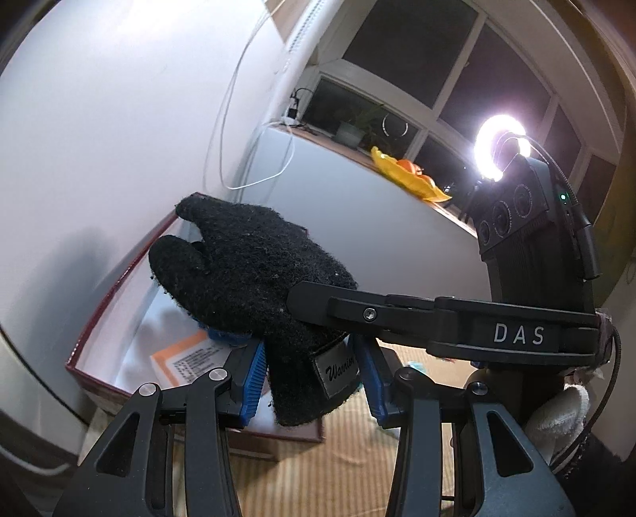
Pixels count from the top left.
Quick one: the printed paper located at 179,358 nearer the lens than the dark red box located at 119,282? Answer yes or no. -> No
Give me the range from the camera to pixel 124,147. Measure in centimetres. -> ~12.6 cm
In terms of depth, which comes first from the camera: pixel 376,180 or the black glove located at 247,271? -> The black glove located at 247,271
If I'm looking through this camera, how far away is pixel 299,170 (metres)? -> ~0.593 m
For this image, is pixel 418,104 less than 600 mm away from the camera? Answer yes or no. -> No
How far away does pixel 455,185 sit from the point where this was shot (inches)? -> ~52.2 in
